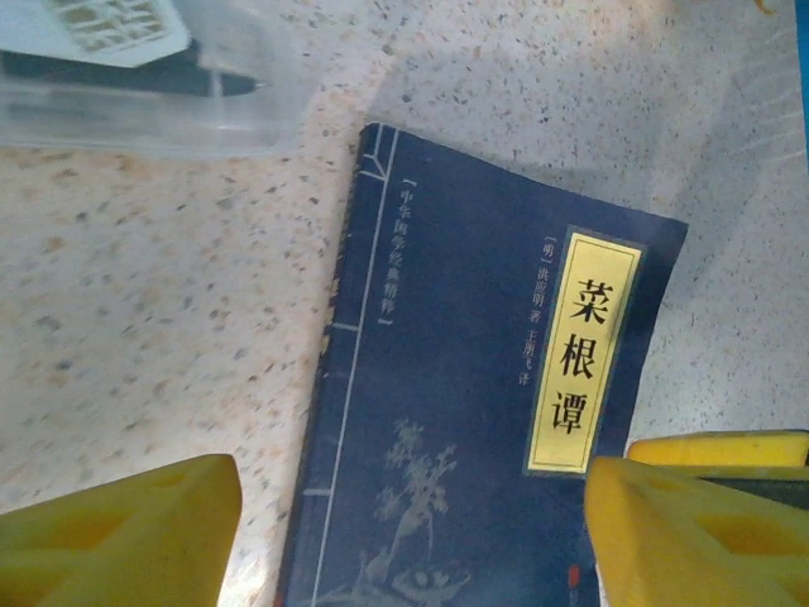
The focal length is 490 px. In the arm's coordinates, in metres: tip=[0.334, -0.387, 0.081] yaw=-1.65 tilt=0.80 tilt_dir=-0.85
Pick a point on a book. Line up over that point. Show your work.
Book: at (443, 417)
Going straight down, the gripper lands at: (282, 429)
Gap right in the picture ≈ 0.051 m
Gap up in the picture ≈ 0.001 m
Picture right, in the arm's axes = (cos(yaw), sin(yaw)) = (cos(-1.65), sin(-1.65)) = (-0.079, -0.997)
Picture up, in the arm's axes = (-sin(yaw), cos(yaw)) = (0.997, -0.079)
Move = gap right × picture right + gap up × picture up = 0.051 × (-0.079, -0.997) + 0.001 × (0.997, -0.079) = (-0.003, -0.051) m
New position = tip + move = (0.334, -0.387) + (-0.003, -0.051) = (0.331, -0.438) m
Distance to move = √((-0.003)² + (-0.051)²) = 0.051 m
Already lined up (within 0.02 m)? 0.051 ≥ 0.02, so no
